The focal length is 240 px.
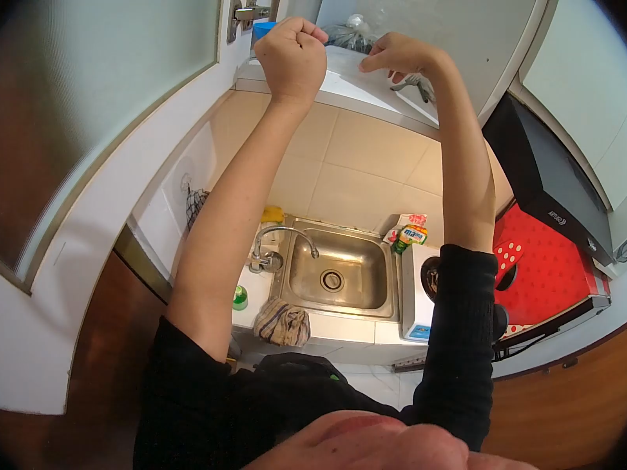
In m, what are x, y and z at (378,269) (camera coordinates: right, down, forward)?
(0.281, 0.147, 1.014)

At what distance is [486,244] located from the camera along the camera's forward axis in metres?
0.245

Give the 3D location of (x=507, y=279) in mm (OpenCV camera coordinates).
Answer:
(797, 177, 743)

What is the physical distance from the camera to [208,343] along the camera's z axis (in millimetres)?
206

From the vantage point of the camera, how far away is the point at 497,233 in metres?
0.844

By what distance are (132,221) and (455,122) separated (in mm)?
366

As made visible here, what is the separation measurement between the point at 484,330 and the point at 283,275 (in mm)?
732

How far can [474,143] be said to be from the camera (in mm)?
221

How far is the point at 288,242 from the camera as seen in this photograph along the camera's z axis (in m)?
0.927

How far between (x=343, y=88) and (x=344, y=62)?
7.8 cm

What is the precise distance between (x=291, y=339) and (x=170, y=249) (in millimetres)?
546

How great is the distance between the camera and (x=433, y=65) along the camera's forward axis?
0.205m

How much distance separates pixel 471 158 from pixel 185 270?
1.129 feet

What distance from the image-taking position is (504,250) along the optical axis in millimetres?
798

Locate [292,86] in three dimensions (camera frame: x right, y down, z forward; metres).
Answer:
(-0.020, -0.152, 0.213)

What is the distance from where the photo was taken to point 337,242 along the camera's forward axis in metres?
1.076

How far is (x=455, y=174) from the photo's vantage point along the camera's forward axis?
0.255 metres
